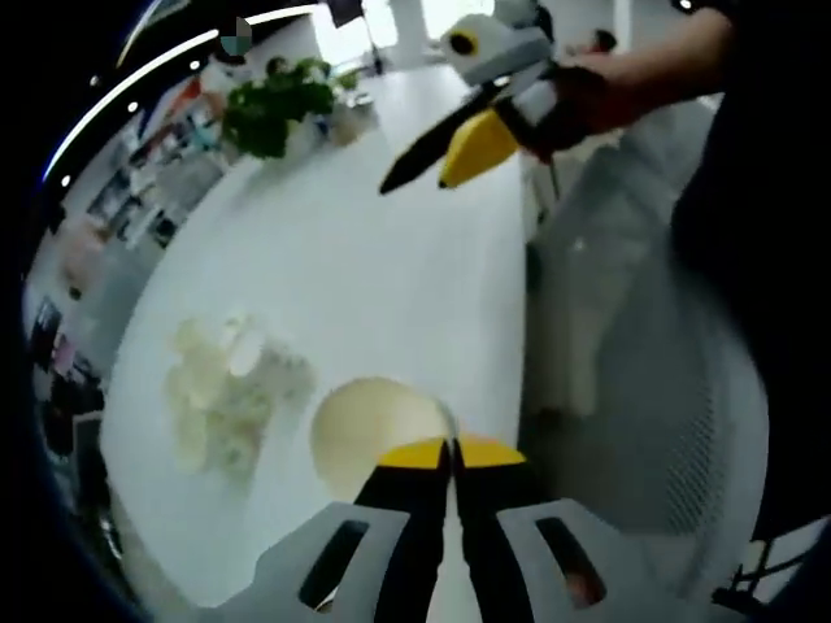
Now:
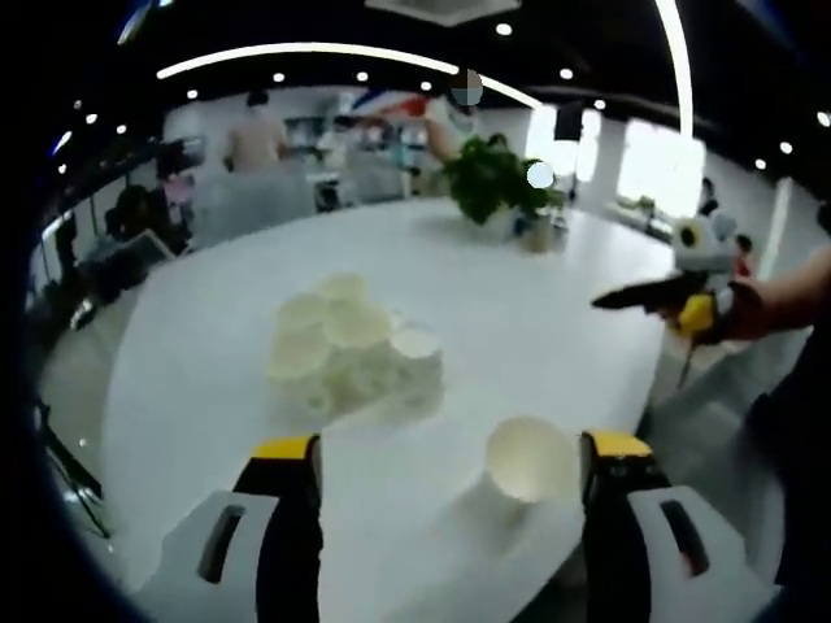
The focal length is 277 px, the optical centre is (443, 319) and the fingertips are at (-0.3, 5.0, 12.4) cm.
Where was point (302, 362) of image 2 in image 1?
[197, 437]
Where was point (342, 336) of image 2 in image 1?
[200, 395]
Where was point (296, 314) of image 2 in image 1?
[175, 393]
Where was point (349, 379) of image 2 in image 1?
[240, 415]
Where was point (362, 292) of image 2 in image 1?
[198, 330]
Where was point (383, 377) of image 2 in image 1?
[256, 393]
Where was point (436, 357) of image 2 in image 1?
[268, 353]
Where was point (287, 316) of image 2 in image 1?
[172, 398]
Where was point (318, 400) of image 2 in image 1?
[235, 452]
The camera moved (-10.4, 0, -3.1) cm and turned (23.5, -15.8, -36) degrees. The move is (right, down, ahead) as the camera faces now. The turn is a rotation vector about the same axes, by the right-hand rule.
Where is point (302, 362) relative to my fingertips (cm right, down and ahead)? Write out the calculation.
Same point in image 1: (197, 437)
Lens distortion: too large to triangulate
Estimated depth ~ 23.1 cm
Right of the camera ~ -13.1 cm
Down from the camera ~ 4.0 cm
Offset = (right, down, depth) - fingertips = (-13.1, 4.0, 23.1) - (-0.3, 5.0, 12.4) = (-12.8, -1.0, 10.7) cm
Between the fingers? no
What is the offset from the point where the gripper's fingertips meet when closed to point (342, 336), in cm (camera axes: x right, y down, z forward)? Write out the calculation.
Same point in image 1: (200, 395)
Lens distortion: too large to triangulate
Estimated depth ~ 26.4 cm
Right of the camera ~ -10.1 cm
Down from the camera ~ 1.7 cm
Offset = (right, down, depth) - fingertips = (-10.1, 1.7, 26.4) - (-0.3, 5.0, 12.4) = (-9.8, -3.3, 14.0) cm
Between the fingers? no
